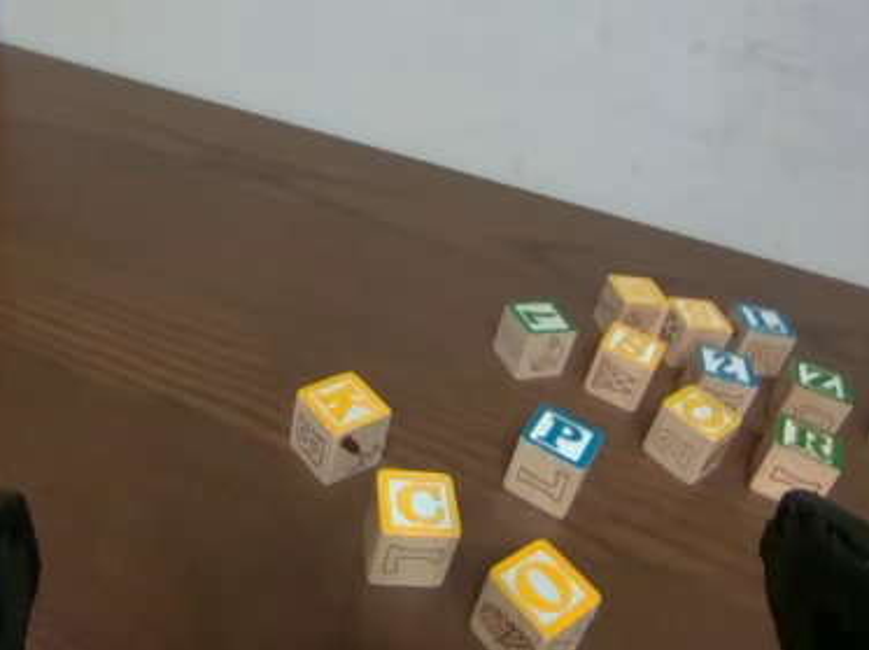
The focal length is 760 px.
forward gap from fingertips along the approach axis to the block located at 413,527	13.0 centimeters.
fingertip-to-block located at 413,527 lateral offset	0.7 centimeters right.
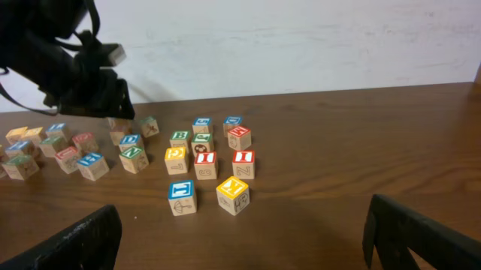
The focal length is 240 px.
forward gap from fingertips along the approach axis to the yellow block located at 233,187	17.7 centimeters.
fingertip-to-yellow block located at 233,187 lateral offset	0.7 centimeters left.
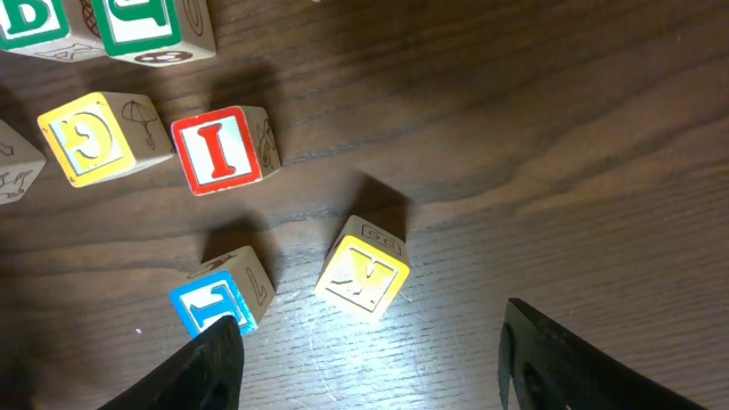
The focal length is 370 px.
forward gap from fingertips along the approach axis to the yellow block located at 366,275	5.4 centimeters.
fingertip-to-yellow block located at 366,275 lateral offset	0.2 centimeters right.
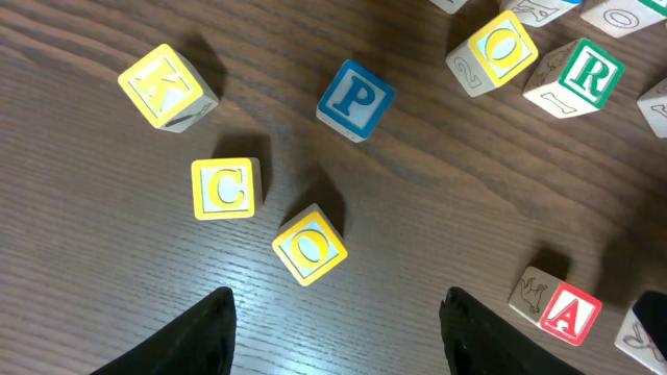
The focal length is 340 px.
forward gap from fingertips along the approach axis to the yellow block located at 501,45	11.8 centimeters.
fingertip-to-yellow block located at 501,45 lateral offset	8.6 centimeters right.
